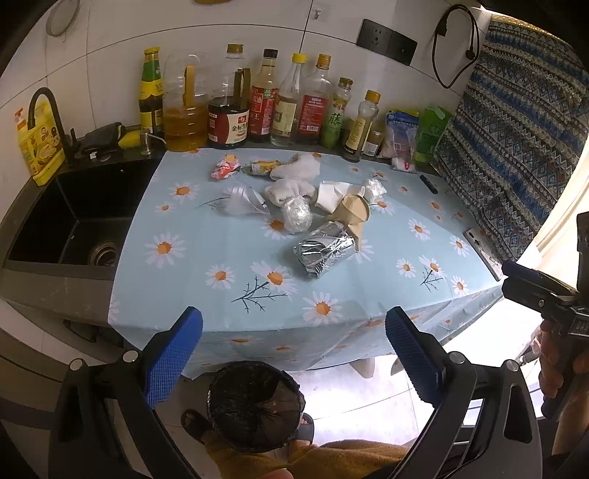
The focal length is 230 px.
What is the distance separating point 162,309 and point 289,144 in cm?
47.7

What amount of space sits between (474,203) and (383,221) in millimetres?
425

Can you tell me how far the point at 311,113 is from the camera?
49.8 centimetres

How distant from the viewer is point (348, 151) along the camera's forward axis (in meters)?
0.54

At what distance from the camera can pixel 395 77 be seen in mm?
462

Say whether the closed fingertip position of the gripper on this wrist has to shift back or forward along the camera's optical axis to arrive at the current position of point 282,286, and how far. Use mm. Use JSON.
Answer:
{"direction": "forward", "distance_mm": 171}

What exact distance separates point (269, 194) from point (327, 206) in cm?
10.1

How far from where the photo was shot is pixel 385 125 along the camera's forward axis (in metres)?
0.56

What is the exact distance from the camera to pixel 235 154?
0.48 m

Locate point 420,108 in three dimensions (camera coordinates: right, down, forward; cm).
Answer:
(39.5, -43.4, 54.2)

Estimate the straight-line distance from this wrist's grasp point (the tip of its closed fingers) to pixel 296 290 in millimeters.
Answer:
173

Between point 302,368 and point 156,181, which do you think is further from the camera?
point 302,368

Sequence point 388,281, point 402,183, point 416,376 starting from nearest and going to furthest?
point 416,376 < point 388,281 < point 402,183

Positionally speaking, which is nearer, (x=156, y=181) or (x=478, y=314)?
(x=156, y=181)

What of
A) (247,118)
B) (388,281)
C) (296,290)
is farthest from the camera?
(247,118)

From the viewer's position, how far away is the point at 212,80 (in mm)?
380

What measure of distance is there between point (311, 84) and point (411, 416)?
155.3 cm

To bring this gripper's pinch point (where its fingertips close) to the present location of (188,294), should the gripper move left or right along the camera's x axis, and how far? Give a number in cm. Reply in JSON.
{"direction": "left", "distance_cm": 13.8}

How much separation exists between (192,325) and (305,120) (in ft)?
1.81

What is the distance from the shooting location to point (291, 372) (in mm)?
983

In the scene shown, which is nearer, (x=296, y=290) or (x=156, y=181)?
(x=296, y=290)

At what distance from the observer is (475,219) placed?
1.800 ft

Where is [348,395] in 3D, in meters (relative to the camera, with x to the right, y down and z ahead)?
(0.269, 0.758, 0.955)

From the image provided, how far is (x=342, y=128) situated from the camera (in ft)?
1.85

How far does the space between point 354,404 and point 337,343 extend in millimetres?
851

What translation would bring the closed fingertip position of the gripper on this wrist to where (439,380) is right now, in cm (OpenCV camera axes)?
(5.1, 1.2, -7.3)

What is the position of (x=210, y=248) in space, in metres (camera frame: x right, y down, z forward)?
(-0.124, 0.004, 0.317)
